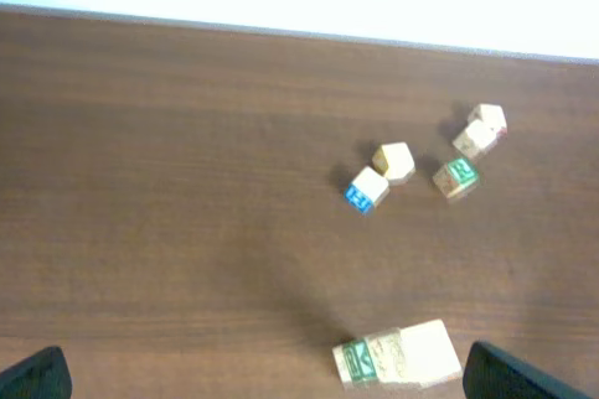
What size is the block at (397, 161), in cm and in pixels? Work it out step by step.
Real size ≈ 4.1 cm
Opposite edges: (377, 170), (411, 156)
Size in pixels = √((411 − 377)² + (170 − 156)²) = 37 px
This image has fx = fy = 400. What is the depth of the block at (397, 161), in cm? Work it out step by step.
Distance = focal length × real size / size in pixels = 400 × 4.1 / 37 = 44.3 cm
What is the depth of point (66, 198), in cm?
41.7
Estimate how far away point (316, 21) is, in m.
0.553
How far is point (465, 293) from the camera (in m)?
0.428
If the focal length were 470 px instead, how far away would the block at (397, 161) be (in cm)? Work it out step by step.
Distance = focal length × real size / size in pixels = 470 × 4.1 / 37 = 52.1 cm
